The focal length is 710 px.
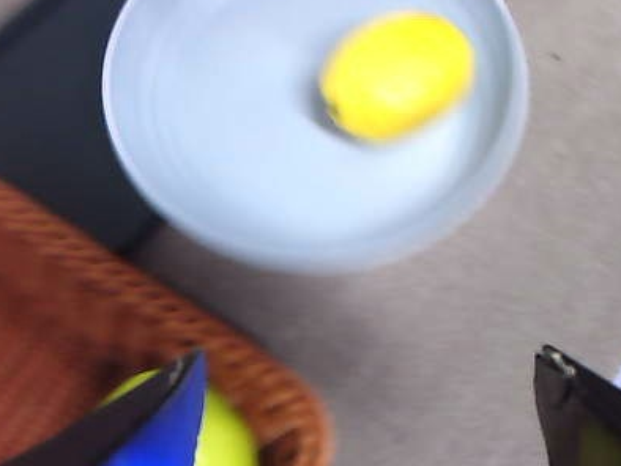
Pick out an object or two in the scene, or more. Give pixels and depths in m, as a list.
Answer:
- plate (221, 115): 0.387 m

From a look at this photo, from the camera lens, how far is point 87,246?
13.58 inches

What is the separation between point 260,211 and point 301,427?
0.115 m

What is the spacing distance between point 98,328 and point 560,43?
32.7 cm

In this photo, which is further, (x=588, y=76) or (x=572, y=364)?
(x=588, y=76)

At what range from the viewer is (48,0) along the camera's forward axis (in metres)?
0.474

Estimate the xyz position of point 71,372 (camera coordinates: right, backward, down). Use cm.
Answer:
(-12.0, -37.5, 7.0)

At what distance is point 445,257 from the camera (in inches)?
15.66

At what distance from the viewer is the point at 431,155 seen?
1.273 ft

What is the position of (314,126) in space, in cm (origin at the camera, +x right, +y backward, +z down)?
(0.2, -38.3, -5.7)

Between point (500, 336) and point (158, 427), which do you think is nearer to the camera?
point (158, 427)

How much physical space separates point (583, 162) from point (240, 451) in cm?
26.0

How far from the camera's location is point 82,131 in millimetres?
432

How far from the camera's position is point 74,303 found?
14.27 inches

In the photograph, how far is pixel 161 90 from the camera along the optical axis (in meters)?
0.391

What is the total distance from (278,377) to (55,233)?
12.5 centimetres

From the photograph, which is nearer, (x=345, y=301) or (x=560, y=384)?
(x=560, y=384)

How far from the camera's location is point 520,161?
16.50 inches
